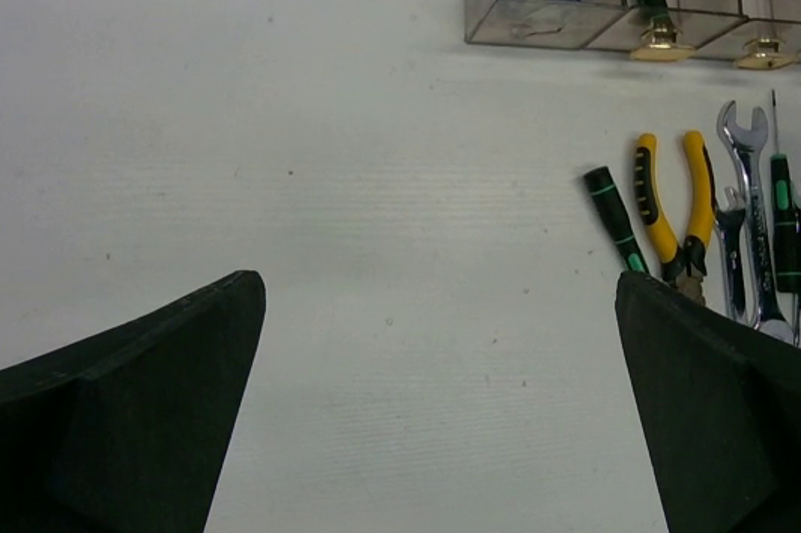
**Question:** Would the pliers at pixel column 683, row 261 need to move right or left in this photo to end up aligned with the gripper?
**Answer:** left

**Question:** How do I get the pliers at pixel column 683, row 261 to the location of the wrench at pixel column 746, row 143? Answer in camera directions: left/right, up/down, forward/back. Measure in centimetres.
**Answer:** 5.6 right, 8.0 up, 3.1 forward

